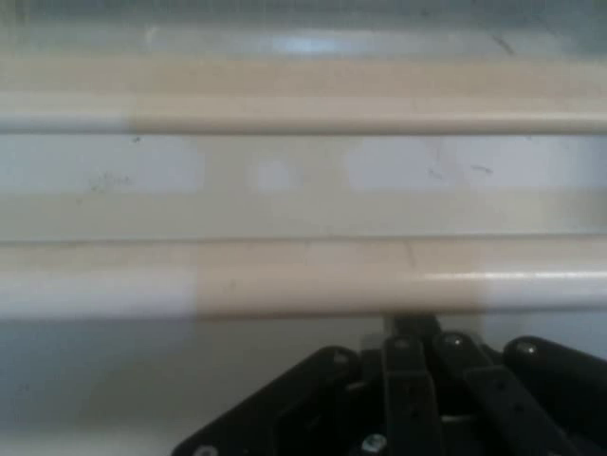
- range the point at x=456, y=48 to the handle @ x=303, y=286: 247 millimeters
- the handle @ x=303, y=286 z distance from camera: 135 millimeters
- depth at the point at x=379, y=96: 126 millimeters
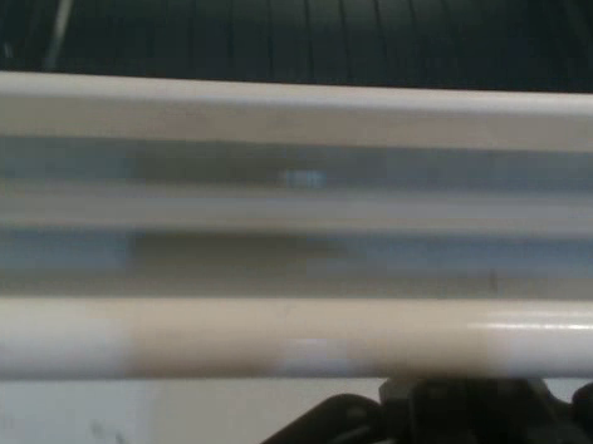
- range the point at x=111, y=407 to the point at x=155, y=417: 21 millimeters
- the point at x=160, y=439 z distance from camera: 347 millimeters
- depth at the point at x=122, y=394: 359 millimeters
